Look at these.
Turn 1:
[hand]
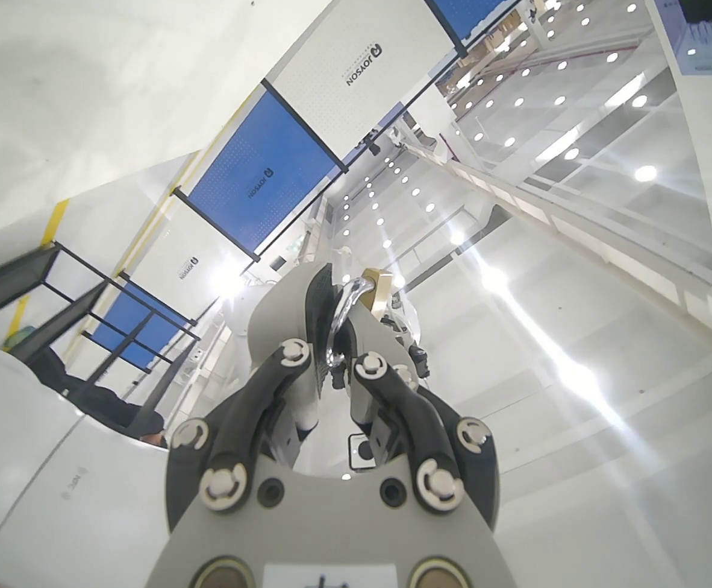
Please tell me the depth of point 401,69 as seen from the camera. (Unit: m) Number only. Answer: 2.61
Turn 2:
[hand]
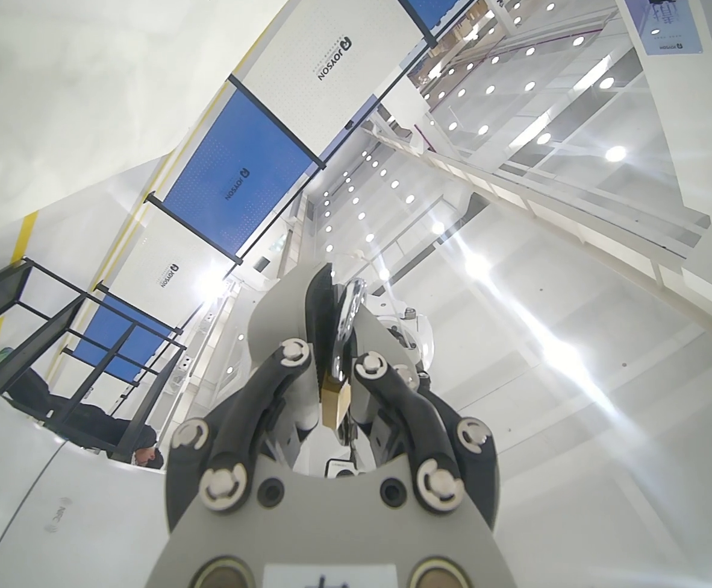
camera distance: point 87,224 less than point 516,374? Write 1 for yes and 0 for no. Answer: 1
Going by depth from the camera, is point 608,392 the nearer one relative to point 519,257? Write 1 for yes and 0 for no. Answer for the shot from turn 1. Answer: 1
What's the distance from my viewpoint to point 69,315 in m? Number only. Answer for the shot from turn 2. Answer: 1.79
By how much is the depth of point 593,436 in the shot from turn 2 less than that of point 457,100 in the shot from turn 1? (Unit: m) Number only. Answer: 4.75
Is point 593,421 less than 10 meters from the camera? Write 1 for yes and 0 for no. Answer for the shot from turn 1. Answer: 1
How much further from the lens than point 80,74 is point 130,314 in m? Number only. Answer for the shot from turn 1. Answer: 4.07
